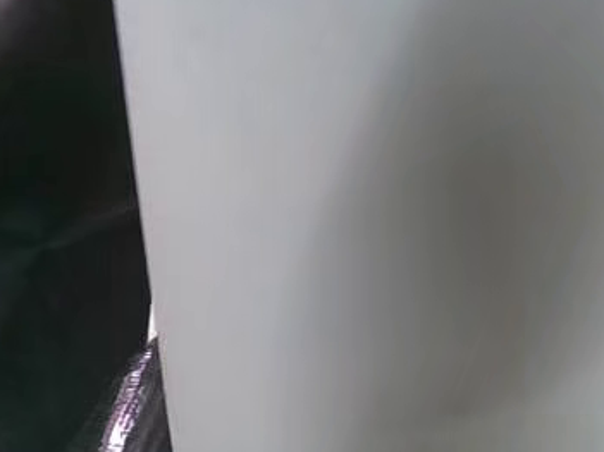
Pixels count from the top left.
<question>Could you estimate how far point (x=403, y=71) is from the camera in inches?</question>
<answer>approx. 1.8 inches</answer>
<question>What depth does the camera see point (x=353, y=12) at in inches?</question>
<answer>approx. 1.8 inches</answer>
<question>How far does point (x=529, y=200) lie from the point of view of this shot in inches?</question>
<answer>approx. 1.9 inches</answer>
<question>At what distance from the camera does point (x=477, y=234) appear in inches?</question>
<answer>approx. 1.9 inches</answer>
